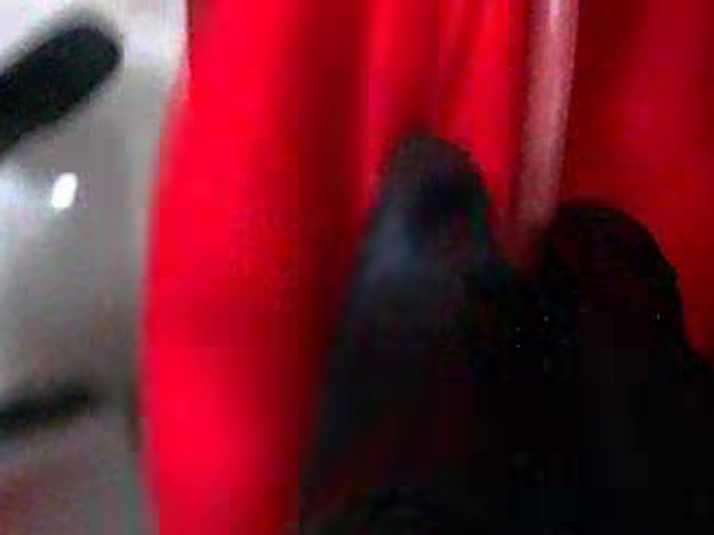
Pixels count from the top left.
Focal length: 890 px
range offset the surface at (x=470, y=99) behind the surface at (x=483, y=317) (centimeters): 2.4
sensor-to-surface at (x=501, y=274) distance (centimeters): 7.0
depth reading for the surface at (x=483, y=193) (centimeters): 7.8
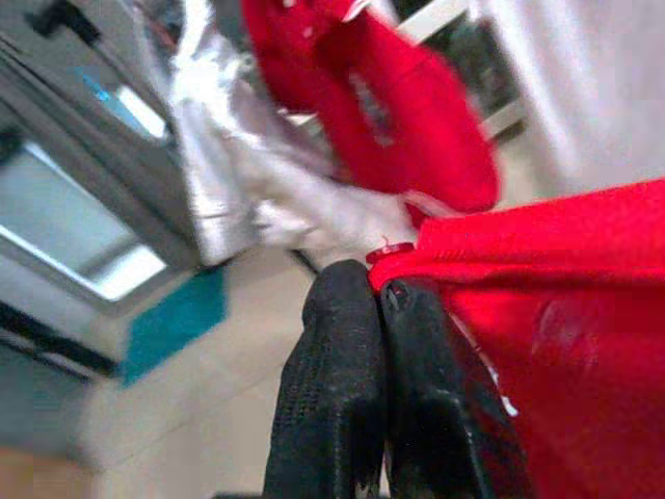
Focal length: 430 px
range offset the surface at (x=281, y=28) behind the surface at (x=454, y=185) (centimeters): 11.4
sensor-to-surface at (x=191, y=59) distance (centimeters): 40.7
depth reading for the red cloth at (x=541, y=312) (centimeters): 8.9
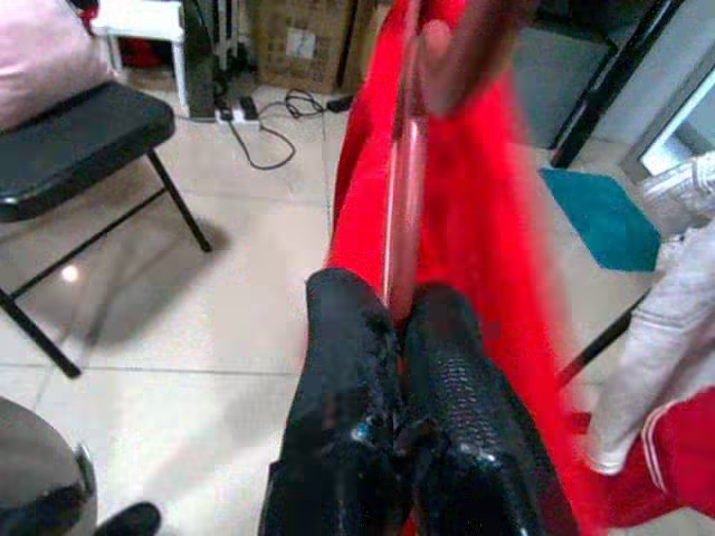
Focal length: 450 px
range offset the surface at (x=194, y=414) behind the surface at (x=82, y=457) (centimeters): 36.8
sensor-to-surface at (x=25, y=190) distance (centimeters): 65.1
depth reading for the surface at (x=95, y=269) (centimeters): 102.6
